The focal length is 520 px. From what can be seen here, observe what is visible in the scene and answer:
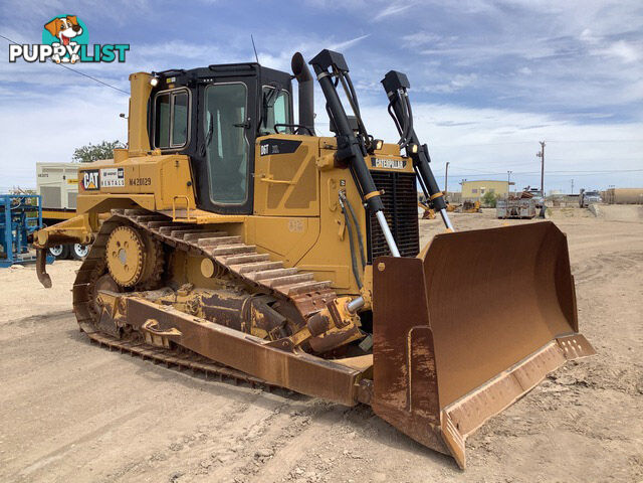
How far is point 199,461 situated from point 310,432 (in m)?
0.82

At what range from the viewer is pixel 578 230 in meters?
24.0

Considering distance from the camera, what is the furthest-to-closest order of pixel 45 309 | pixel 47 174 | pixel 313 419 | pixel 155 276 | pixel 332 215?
1. pixel 47 174
2. pixel 45 309
3. pixel 155 276
4. pixel 332 215
5. pixel 313 419

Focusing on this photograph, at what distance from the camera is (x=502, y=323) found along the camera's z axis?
466 cm

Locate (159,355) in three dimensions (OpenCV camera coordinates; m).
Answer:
(-1.67, 1.17, 5.38)

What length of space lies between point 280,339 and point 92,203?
11.4 ft

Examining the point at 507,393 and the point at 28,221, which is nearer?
the point at 507,393

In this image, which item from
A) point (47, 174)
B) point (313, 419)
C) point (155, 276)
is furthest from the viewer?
point (47, 174)

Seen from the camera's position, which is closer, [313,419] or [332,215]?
[313,419]

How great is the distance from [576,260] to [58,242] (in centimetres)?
1255

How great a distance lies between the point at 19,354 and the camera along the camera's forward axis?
5.86 m

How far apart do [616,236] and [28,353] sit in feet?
69.7

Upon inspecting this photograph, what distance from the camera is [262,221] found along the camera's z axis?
536 cm

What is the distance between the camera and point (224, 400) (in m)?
4.42

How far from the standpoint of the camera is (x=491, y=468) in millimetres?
3164

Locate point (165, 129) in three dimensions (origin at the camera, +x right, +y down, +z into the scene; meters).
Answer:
(-1.84, -1.32, 6.14)

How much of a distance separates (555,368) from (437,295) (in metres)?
1.67

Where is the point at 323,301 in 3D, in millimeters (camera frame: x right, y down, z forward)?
(13, 506, 4426)

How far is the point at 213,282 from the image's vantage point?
18.4 ft

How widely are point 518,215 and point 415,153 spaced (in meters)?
27.2

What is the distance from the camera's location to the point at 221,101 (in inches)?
221

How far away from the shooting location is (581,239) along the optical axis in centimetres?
1973

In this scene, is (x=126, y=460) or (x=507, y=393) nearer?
(x=126, y=460)
